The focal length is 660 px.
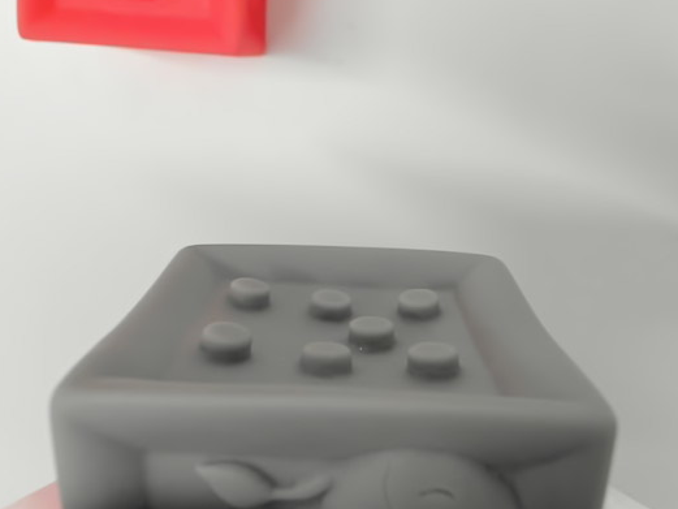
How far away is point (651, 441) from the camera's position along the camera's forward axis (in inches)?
9.73

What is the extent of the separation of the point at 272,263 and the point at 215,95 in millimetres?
126

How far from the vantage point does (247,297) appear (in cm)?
9.2

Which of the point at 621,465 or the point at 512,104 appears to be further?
the point at 621,465

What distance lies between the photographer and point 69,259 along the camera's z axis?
0.23 m

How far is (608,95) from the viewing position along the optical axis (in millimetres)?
213

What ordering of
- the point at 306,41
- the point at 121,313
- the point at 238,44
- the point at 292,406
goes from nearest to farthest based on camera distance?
the point at 292,406 → the point at 238,44 → the point at 306,41 → the point at 121,313

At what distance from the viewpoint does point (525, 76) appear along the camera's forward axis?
21.2 centimetres

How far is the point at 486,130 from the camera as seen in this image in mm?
217

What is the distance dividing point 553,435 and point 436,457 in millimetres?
12

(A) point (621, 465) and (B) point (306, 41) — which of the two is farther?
(A) point (621, 465)

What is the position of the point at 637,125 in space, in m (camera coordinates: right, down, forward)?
(0.097, -0.042, 0.215)

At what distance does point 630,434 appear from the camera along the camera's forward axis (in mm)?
246

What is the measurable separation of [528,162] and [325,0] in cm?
8.4

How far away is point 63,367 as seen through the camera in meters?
0.24

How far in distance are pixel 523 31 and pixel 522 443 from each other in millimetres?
171

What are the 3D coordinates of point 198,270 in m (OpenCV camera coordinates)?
(-0.022, 0.002, 0.101)

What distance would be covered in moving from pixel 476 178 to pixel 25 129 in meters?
0.15

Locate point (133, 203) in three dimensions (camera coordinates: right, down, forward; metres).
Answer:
(-0.070, -0.017, 0.225)

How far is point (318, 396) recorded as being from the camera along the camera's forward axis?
0.222 ft

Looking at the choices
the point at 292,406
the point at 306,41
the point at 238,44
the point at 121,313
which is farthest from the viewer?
the point at 121,313
